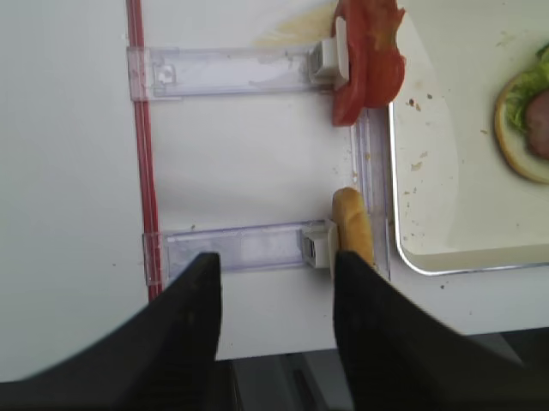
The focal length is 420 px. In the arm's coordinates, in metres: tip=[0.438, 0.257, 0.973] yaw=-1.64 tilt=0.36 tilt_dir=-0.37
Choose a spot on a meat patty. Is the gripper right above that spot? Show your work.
Meat patty: pixel (534, 115)
Where the gripper would land: (244, 213)
Error right in the image: about 0.216 m
Error up in the image: about 0.074 m
Image right, in the arm's axes = (cos(yaw), sin(yaw)) = (cos(-1.64), sin(-1.64)) = (-0.069, -0.998)
Image up, in the arm's axes = (-sin(yaw), cos(yaw)) = (0.998, -0.069)
Move = error right * image right + error up * image up = 0.216 * (-0.069, -0.998) + 0.074 * (0.998, -0.069) = (0.059, -0.221) m
Target = tip + move = (0.438, 0.257) + (0.059, -0.221) = (0.497, 0.036) m
Distance to move = sqrt(0.059^2 + (-0.221)^2) = 0.229 m
Lined up (within 0.02 m)? 0.229 >= 0.02, so no
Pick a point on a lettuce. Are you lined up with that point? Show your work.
Lettuce: pixel (533, 81)
Where the gripper would land: (244, 213)
Error right in the image: about 0.215 m
Error up in the image: about 0.099 m
Image right, in the arm's axes = (cos(yaw), sin(yaw)) = (cos(-1.64), sin(-1.64)) = (-0.069, -0.998)
Image up, in the arm's axes = (-sin(yaw), cos(yaw)) = (0.998, -0.069)
Move = error right * image right + error up * image up = 0.215 * (-0.069, -0.998) + 0.099 * (0.998, -0.069) = (0.084, -0.221) m
Target = tip + move = (0.438, 0.257) + (0.084, -0.221) = (0.522, 0.036) m
Distance to move = sqrt(0.084^2 + (-0.221)^2) = 0.236 m
Lined up (within 0.02 m)? 0.236 >= 0.02, so no
